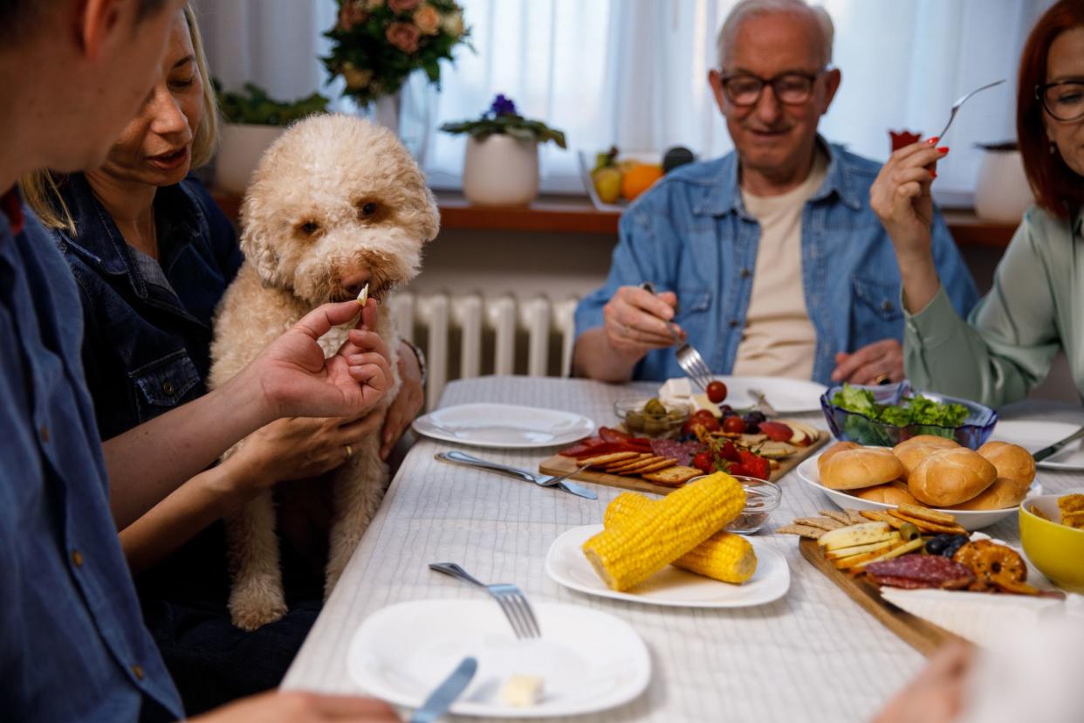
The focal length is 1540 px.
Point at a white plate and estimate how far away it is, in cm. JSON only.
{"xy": [866, 504], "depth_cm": 166.3}
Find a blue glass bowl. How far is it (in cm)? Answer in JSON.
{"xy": [896, 434], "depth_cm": 187.3}
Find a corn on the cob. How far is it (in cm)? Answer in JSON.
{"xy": [663, 530], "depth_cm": 147.0}
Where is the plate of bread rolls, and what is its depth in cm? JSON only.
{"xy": [928, 478], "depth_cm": 163.9}
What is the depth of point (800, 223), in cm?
276.4
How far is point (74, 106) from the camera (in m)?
1.301
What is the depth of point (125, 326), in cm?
184.9
